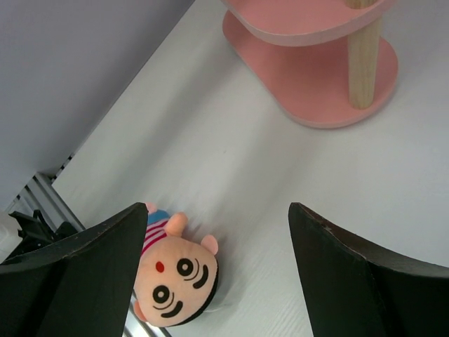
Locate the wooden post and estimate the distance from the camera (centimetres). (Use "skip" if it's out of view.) x=363, y=63, 31 centimeters
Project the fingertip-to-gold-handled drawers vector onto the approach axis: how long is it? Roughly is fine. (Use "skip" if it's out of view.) skip
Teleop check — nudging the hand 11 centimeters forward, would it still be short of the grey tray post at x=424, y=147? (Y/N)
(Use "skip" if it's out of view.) skip
